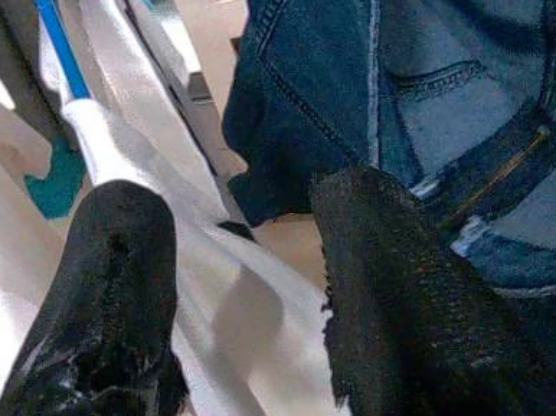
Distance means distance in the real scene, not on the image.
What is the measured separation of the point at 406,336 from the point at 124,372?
0.103ft

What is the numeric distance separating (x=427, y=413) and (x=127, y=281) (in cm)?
3.6

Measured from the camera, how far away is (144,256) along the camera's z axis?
77 millimetres

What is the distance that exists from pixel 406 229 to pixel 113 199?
0.136 ft

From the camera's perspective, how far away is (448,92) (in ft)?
0.804

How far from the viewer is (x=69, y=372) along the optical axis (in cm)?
6.0

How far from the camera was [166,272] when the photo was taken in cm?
8.0

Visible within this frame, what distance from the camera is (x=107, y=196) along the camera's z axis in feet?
0.279

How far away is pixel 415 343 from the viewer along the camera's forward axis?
66mm

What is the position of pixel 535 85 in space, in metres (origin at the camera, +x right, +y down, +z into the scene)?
(0.099, -0.048, 0.236)

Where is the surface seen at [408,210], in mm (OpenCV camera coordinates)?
(17, 0, 82)

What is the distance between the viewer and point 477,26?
237 millimetres

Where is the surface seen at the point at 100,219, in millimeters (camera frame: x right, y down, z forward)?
(-25, 2, 79)

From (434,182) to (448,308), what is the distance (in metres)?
0.184

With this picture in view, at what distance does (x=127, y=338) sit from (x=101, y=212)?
0.073ft

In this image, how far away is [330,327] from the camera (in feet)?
0.286

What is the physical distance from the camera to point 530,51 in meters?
0.231

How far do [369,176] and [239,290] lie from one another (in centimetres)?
6.4
